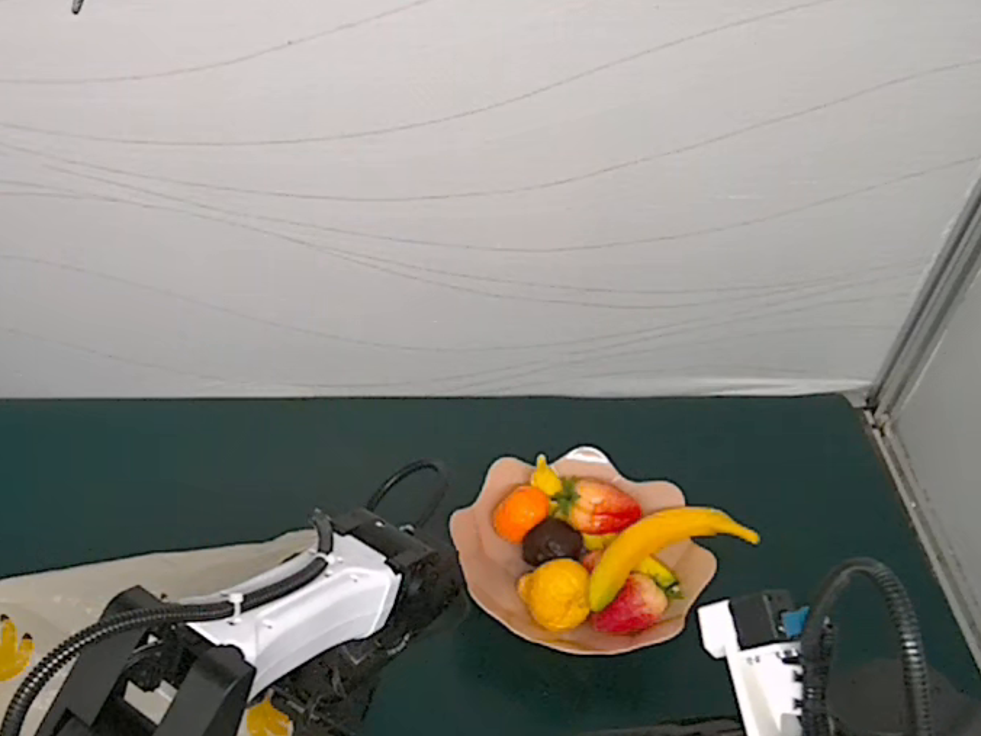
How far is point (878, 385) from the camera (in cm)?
126.7
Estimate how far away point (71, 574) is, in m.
0.981
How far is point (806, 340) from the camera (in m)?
1.227
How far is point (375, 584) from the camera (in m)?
0.706
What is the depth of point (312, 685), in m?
0.839
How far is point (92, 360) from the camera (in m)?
1.226
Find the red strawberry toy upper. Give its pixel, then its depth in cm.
(598, 507), 104.2 cm
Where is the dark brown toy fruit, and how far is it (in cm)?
(555, 539), 105.5 cm
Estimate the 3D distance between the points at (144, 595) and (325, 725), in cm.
30.8
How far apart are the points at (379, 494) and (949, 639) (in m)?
0.594
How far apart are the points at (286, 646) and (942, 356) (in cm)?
95.8
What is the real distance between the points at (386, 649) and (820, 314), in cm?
72.1
